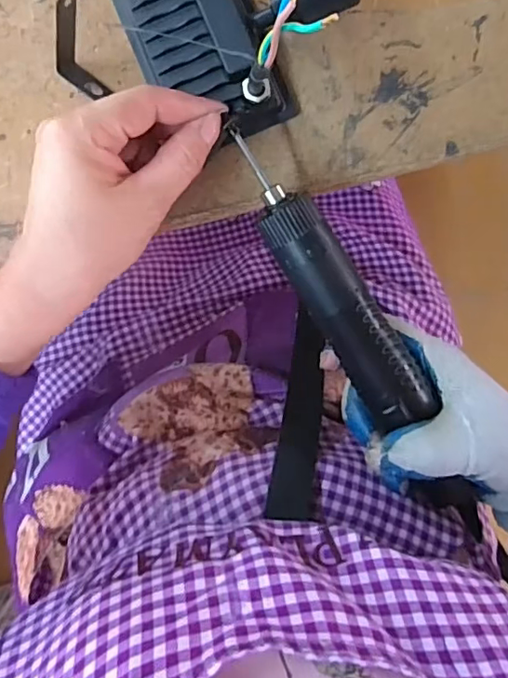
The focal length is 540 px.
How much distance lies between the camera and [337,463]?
35.4cm

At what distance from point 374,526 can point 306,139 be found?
0.755 feet

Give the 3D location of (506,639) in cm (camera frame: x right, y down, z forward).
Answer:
(10.6, 11.9, 25.7)

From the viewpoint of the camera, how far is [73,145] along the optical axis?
0.223m

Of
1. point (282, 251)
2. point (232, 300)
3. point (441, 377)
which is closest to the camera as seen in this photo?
point (282, 251)

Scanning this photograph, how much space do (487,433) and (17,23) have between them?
34.8cm

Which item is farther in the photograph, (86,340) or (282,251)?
(86,340)

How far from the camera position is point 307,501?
0.342 meters

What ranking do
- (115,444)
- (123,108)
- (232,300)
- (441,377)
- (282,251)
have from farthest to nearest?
1. (232,300)
2. (115,444)
3. (441,377)
4. (282,251)
5. (123,108)

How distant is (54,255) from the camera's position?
0.241 metres

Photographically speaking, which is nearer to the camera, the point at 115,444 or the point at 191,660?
the point at 191,660

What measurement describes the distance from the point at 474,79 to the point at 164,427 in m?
0.315

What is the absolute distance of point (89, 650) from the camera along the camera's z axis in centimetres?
24.6

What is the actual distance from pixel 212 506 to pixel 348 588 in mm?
98

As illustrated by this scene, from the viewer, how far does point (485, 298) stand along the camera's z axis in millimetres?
1162

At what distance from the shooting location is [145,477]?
1.241 ft

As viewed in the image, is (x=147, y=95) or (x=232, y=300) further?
(x=232, y=300)

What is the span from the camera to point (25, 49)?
29.7cm

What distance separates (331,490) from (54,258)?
0.209 metres

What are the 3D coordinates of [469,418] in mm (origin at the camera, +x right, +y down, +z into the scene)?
(112, 37, 295)

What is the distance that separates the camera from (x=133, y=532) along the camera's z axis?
36.7 cm

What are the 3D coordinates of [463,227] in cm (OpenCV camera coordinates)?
(44.2, -24.0, 110.3)

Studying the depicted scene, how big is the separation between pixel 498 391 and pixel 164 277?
1.172ft
